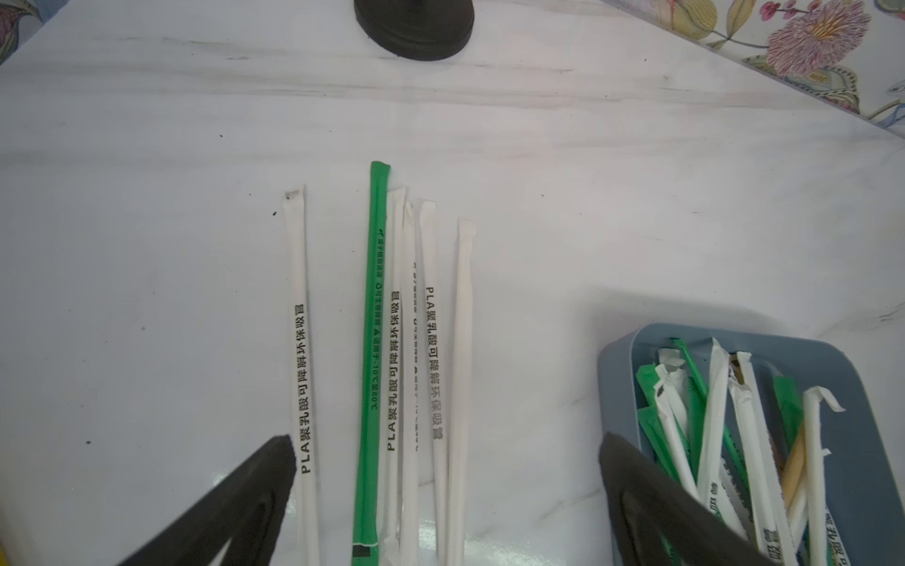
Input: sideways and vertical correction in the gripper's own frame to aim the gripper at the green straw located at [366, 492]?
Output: Left 46 mm; down 92 mm
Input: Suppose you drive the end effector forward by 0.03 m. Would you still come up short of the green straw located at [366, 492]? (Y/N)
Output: Y
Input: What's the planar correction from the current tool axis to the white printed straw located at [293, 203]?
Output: Left 108 mm; up 31 mm
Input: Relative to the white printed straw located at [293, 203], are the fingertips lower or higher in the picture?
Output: Lower
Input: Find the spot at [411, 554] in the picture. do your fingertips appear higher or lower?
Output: Higher
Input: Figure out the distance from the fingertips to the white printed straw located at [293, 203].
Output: 193 mm
